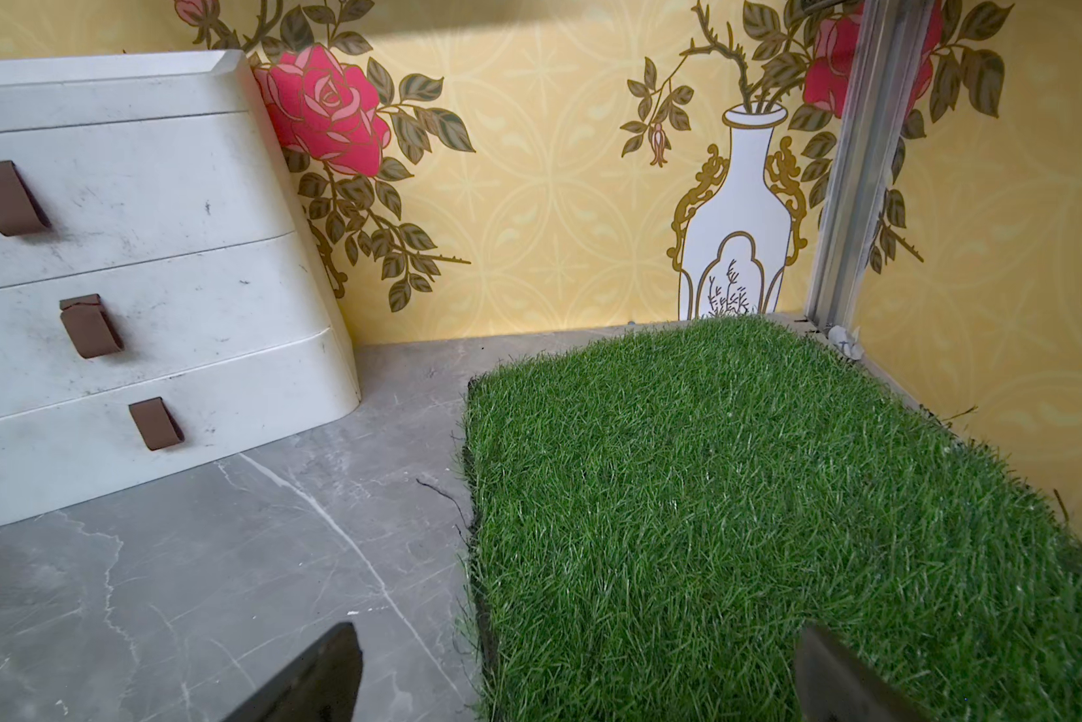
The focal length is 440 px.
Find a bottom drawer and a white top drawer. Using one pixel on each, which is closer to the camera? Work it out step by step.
Bottom drawer: pixel (66, 467), depth ≈ 33.3 cm
White top drawer: pixel (153, 189), depth ≈ 29.8 cm
Depths: 29.8 < 33.3
Closer: white top drawer
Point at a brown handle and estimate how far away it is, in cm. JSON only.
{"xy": [83, 314], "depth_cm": 30.1}
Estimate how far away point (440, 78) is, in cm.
42.3
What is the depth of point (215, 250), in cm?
32.8
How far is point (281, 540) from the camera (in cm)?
30.2
